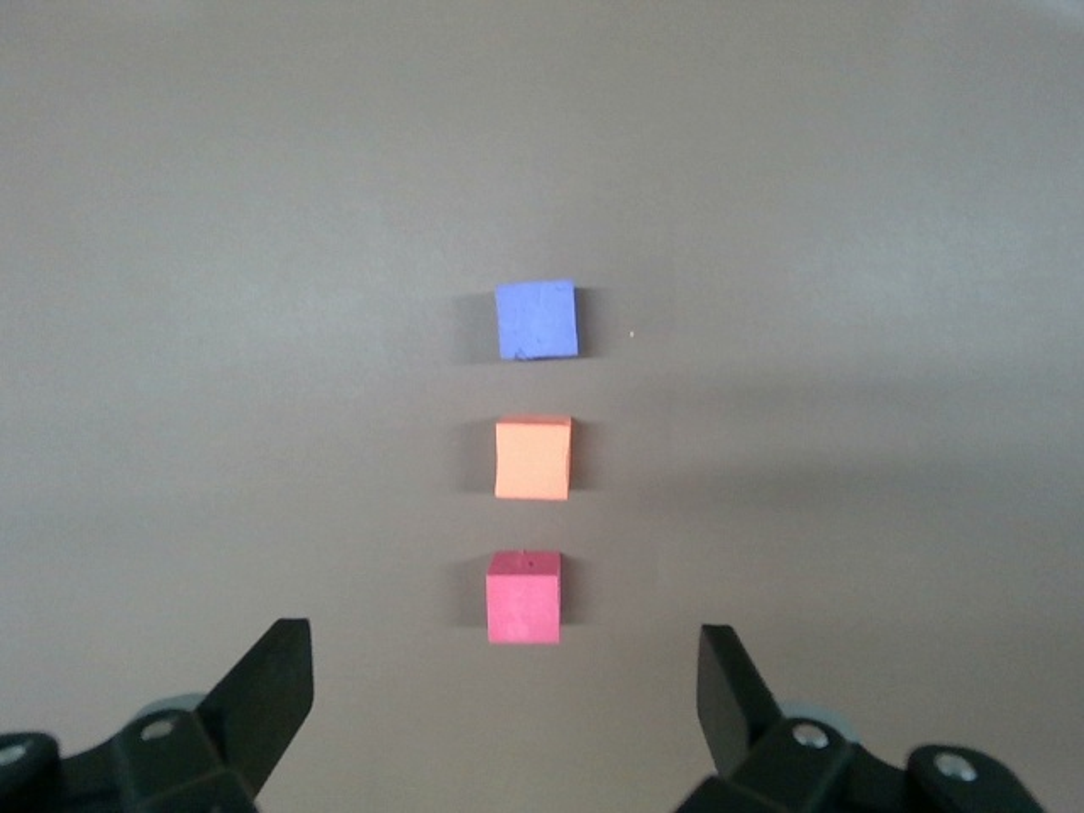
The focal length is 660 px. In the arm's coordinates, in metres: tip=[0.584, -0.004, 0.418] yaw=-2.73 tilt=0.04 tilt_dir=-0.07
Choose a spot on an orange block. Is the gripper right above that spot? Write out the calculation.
Orange block: pixel (532, 441)
Going straight down, the gripper lands at: (551, 460)
Gap right in the picture ≈ -0.015 m
Gap up in the picture ≈ 0.016 m
Picture right, in the arm's axes = (cos(yaw), sin(yaw)) = (cos(-2.73), sin(-2.73)) = (-0.916, -0.400)
Picture up, in the arm's axes = (-sin(yaw), cos(yaw)) = (0.400, -0.916)
Move = gap right * picture right + gap up * picture up = -0.015 * (-0.916, -0.400) + 0.016 * (0.400, -0.916) = (0.020, -0.009) m
Goal = tip + move = (0.584, -0.004) + (0.020, -0.009) = (0.604, -0.013) m
Distance to move = sqrt(0.020^2 + (-0.009)^2) = 0.022 m
Lined up (within 0.02 m)? 0.022 >= 0.02, so no
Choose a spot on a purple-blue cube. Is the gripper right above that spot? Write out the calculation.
Purple-blue cube: pixel (536, 312)
Going straight down, the gripper lands at: (551, 460)
Gap right in the picture ≈ -0.010 m
Gap up in the picture ≈ 0.118 m
Picture right, in the arm's axes = (cos(yaw), sin(yaw)) = (cos(-2.73), sin(-2.73)) = (-0.916, -0.400)
Picture up, in the arm's axes = (-sin(yaw), cos(yaw)) = (0.400, -0.916)
Move = gap right * picture right + gap up * picture up = -0.010 * (-0.916, -0.400) + 0.118 * (0.400, -0.916) = (0.056, -0.104) m
Goal = tip + move = (0.584, -0.004) + (0.056, -0.104) = (0.640, -0.108) m
Distance to move = sqrt(0.056^2 + (-0.104)^2) = 0.118 m
Lined up (within 0.02 m)? 0.118 >= 0.02, so no
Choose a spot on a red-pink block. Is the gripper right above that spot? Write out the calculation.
Red-pink block: pixel (520, 576)
Going straight down, the gripper lands at: (551, 460)
Gap right in the picture ≈ -0.028 m
Gap up in the picture ≈ -0.098 m
Picture right, in the arm's axes = (cos(yaw), sin(yaw)) = (cos(-2.73), sin(-2.73)) = (-0.916, -0.400)
Picture up, in the arm's axes = (-sin(yaw), cos(yaw)) = (0.400, -0.916)
Move = gap right * picture right + gap up * picture up = -0.028 * (-0.916, -0.400) + (-0.098) * (0.400, -0.916) = (-0.014, 0.101) m
Goal = tip + move = (0.584, -0.004) + (-0.014, 0.101) = (0.570, 0.097) m
Distance to move = sqrt((-0.014)^2 + 0.101^2) = 0.102 m
Lined up (within 0.02 m)? 0.102 >= 0.02, so no
